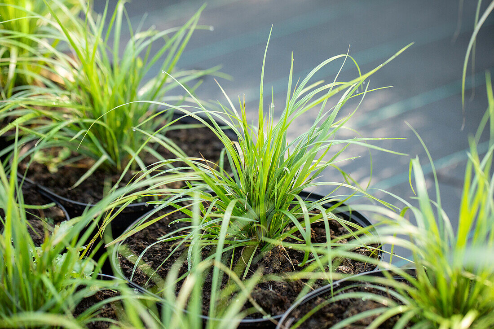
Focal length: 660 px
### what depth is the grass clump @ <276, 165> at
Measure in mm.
approximately 469 mm

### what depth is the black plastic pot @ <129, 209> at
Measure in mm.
approximately 543 mm

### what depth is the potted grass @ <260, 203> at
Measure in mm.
approximately 463 mm

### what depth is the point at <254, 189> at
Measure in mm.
approximately 473 mm

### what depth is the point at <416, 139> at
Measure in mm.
approximately 738 mm

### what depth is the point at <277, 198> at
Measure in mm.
approximately 475 mm

